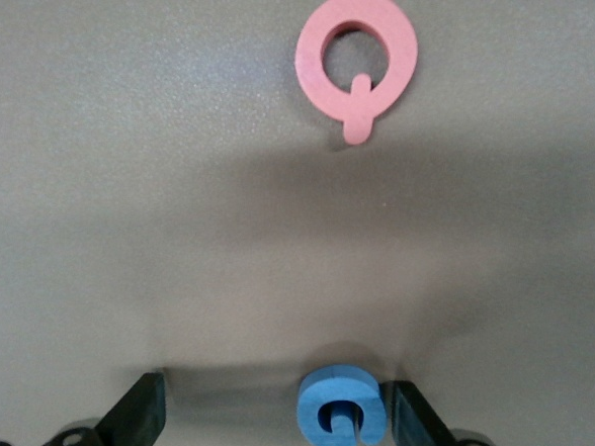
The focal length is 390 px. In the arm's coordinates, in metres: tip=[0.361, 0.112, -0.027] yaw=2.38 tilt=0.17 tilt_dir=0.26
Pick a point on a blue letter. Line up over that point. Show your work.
Blue letter: pixel (342, 409)
Spot straight below the gripper: (280, 395)
Error right in the image ≈ 0.026 m
Error up in the image ≈ 0.009 m, after correcting for the viewing angle (in raw pixels, the point is below the landing spot)
Image right, in the arm's axes = (cos(yaw), sin(yaw)) = (cos(2.38), sin(2.38)) = (-0.724, 0.690)
Image up, in the arm's axes = (-sin(yaw), cos(yaw)) = (-0.690, -0.724)
Move = error right × image right + error up × image up = 0.026 × (-0.724, 0.690) + 0.009 × (-0.690, -0.724) = (-0.025, 0.011) m
Goal = tip + move = (0.361, 0.112) + (-0.025, 0.011) = (0.336, 0.123) m
Distance to move = √((-0.025)² + 0.011²) = 0.027 m
Already lined up (within 0.02 m)? 0.027 ≥ 0.02, so no
